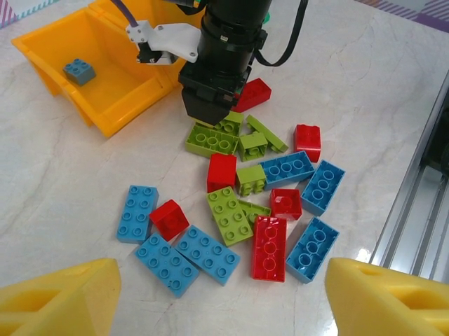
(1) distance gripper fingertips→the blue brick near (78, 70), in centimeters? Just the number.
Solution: 42.9
